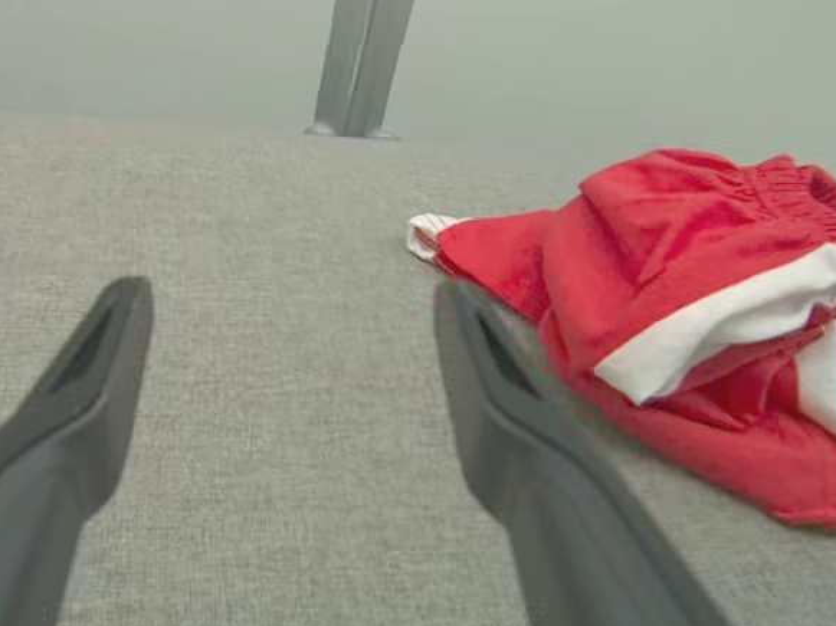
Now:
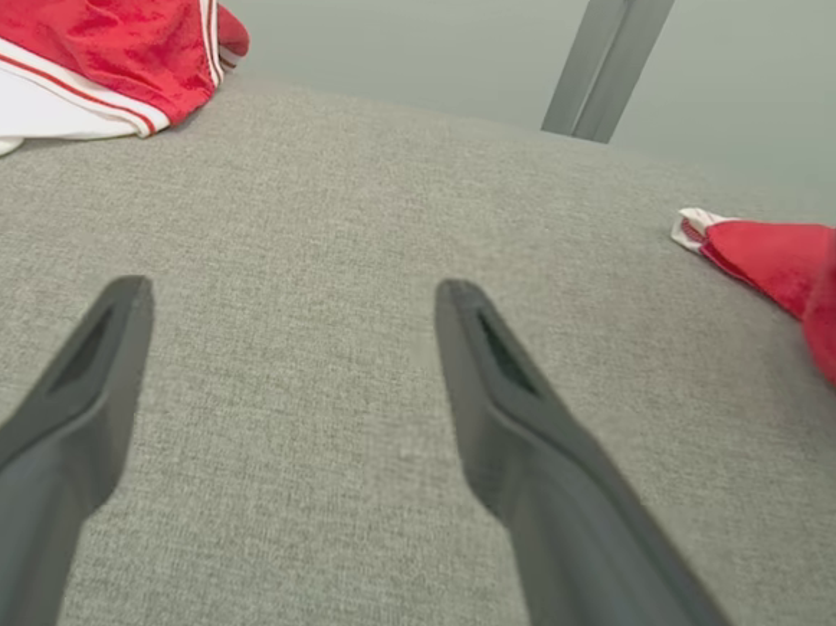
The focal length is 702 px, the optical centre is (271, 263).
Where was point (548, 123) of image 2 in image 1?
[321, 106]
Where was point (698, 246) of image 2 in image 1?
[432, 255]
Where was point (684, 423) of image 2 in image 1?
[410, 483]
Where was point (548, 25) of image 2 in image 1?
[304, 10]
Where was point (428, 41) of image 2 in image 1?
[185, 36]
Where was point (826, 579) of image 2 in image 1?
out of view
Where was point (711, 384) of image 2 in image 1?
[441, 425]
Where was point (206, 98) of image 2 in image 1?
out of view
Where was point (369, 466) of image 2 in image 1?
out of view
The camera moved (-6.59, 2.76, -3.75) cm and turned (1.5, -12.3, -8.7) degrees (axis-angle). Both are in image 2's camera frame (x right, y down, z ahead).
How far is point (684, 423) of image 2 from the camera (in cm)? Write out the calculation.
In image 1: (410, 483)
Lens distortion: small
Corrected for the turn = (410, 483) rotated by (-1.5, 12.3, 8.7) degrees = (537, 550)
Shift in x = 537 − 684 = -147 px
Pixels from centre = 537 − 271 = 266 px
Depth = (focal length × move right − pixels from centre × move ahead) / shift = (702 × (-6.59) − 266 × (-3.75)) / (-147) = (-4626.18 − (-997.5)) / (-147) = -3628.68 / (-147) = 24.7 cm
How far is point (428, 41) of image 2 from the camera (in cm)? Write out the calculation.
In image 1: (185, 36)
Lens distortion: small
Corrected for the turn = (185, 36) rotated by (-1.5, 12.3, 8.7) degrees = (370, 57)
Shift in x = 370 − 428 = -58 px
Pixels from centre = 370 − 271 = 99 px
Depth = (focal length × move right − pixels from centre × move ahead) / shift = (702 × (-6.59) − 99 × (-3.75)) / (-58) = (-4626.18 − (-371.25)) / (-58) = -4254.93 / (-58) = 73.4 cm
